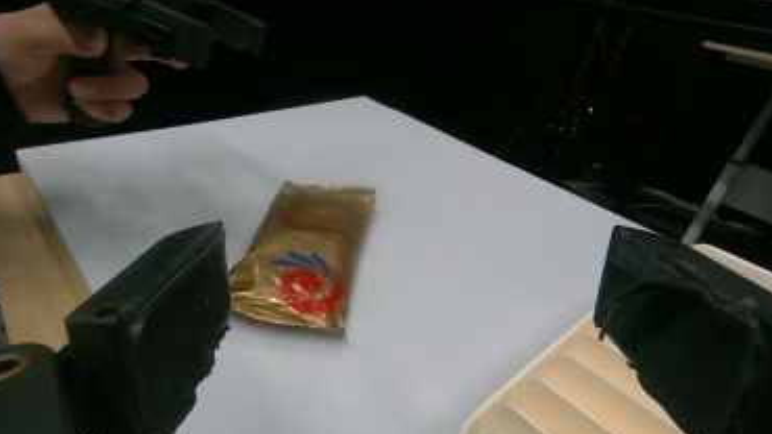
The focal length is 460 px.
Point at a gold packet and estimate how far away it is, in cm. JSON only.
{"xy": [291, 274], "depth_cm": 33.1}
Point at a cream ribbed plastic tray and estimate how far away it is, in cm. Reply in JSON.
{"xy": [570, 422], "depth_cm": 21.0}
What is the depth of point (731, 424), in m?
0.065
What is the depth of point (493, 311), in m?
0.356
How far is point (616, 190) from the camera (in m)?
1.928
